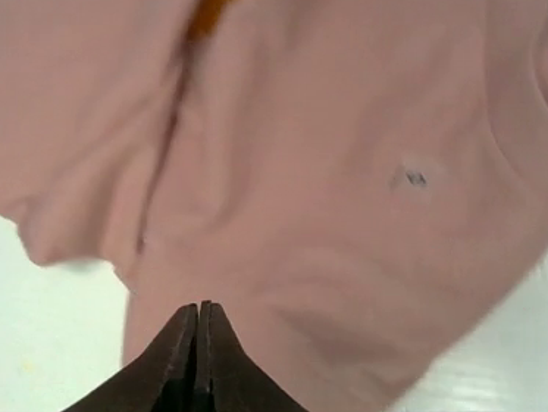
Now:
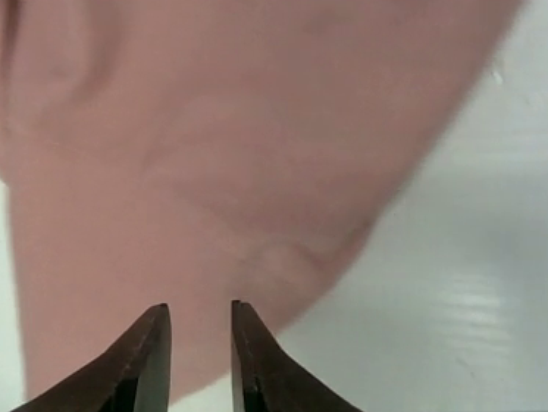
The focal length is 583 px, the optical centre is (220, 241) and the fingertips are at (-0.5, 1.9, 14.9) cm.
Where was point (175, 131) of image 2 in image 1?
[285, 270]
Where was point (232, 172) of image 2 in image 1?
[327, 310]
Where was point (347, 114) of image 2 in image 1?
[424, 283]
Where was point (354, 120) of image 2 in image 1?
[428, 288]
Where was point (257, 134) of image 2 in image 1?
[352, 285]
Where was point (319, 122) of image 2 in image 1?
[401, 285]
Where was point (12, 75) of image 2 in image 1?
[153, 202]
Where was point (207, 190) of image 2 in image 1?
[306, 320]
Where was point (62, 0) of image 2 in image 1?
[207, 155]
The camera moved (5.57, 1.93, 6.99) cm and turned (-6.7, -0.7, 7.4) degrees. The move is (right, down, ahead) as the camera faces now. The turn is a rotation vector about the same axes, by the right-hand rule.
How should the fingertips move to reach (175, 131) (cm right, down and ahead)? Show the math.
Same point in image 1: (285, 270)
Lens distortion: small
Corrected for the turn = (285, 270) rotated by (6.7, 0.7, -7.4) degrees = (291, 193)
Disparity in x = 291 - 175 = 116 px
Pixels from centre = 291 - 220 = 71 px
Depth = (focal length · move right - pixels from centre · move ahead) / disparity = (583 · 5.57 - 71 · 6.99) / 116 = (3247.31 - 496.29) / 116 = 2751.02 / 116 = 23.7 cm
Right of the camera = (x - centre x) · depth / focal length = (175 - 220) · 23.7 / 583 = -1.8 cm
Down from the camera = (y - centre y) · depth / focal length = (131 - 241) · 23.7 / 583 = -4.5 cm
From the fingertips = (right, down, depth) - fingertips = (-1.8, -4.5, 23.7) - (-0.5, 1.9, 14.9) = (-1.3, -6.4, 8.8) cm
Would closing now pinch that exact spot? no
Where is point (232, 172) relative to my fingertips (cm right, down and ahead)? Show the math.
Same point in image 1: (327, 310)
Lens distortion: small
Corrected for the turn = (327, 310) rotated by (6.7, 0.7, -7.4) degrees = (337, 227)
Disparity in x = 337 - 232 = 105 px
Pixels from centre = 337 - 220 = 117 px
Depth = (focal length · move right - pixels from centre · move ahead) / disparity = (583 · 5.57 - 117 · 6.99) / 105 = (3247.31 - 817.83) / 105 = 2429.48 / 105 = 23.1 cm
Right of the camera = (x - centre x) · depth / focal length = (232 - 220) · 23.1 / 583 = 0.5 cm
Down from the camera = (y - centre y) · depth / focal length = (172 - 241) · 23.1 / 583 = -2.7 cm
From the fingertips = (right, down, depth) - fingertips = (0.5, -2.7, 23.1) - (-0.5, 1.9, 14.9) = (1.0, -4.6, 8.2) cm
Would closing now pinch that exact spot? no
